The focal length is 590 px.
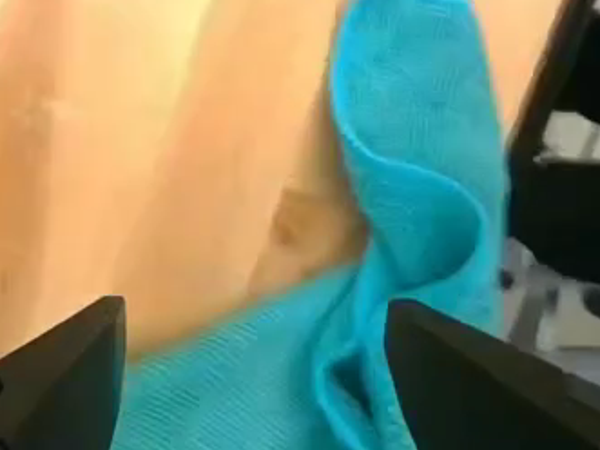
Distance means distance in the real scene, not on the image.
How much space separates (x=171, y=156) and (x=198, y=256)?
0.03 meters

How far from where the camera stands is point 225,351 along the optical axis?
0.17 m

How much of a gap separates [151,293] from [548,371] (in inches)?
4.18

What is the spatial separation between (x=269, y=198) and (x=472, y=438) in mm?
105

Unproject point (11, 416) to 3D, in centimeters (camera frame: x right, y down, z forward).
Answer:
(-3.1, 2.1, 5.9)

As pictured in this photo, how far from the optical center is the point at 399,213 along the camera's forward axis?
0.18m

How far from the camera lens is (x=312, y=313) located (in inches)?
7.43

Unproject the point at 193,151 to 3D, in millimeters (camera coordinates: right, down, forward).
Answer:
(-29, -20, 155)

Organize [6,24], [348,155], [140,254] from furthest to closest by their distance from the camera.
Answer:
[348,155] → [140,254] → [6,24]

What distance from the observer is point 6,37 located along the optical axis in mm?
118

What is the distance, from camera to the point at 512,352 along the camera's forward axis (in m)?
0.09

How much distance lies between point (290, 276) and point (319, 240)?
0.60 inches

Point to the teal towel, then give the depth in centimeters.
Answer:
(401, 251), 18.5 centimeters

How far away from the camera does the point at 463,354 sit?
8.5 cm

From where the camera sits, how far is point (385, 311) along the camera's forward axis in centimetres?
18.9

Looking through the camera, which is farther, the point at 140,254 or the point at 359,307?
the point at 359,307

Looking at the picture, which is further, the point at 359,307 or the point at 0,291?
the point at 359,307

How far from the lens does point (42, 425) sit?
0.06 metres
